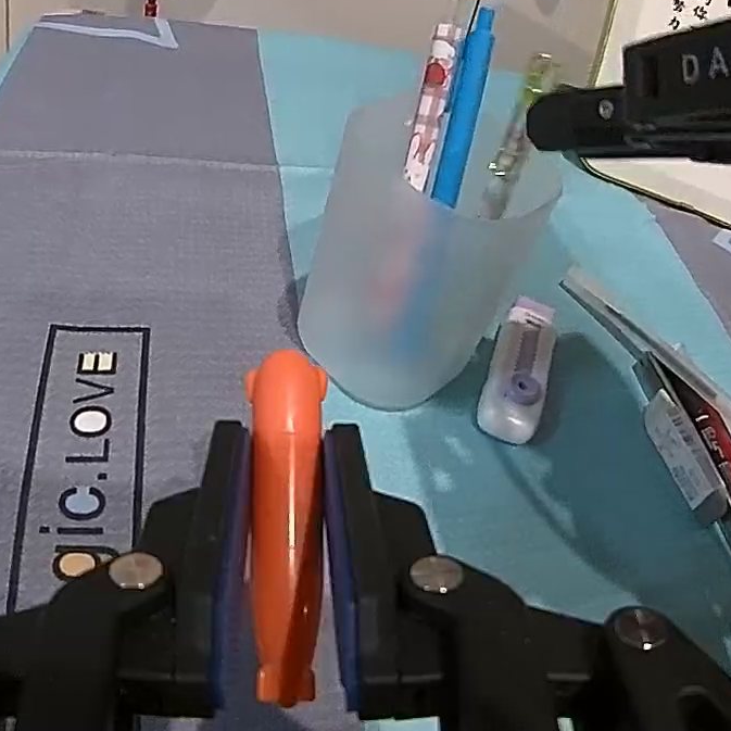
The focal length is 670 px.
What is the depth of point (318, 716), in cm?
15.8
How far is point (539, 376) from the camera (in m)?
0.256
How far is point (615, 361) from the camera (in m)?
0.294
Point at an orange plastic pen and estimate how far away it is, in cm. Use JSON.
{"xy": [293, 579], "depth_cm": 10.3}
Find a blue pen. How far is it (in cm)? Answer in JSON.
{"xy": [475, 54], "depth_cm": 22.5}
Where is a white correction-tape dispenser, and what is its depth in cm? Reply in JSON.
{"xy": [517, 382], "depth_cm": 24.7}
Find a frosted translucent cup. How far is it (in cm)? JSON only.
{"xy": [408, 275], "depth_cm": 20.7}
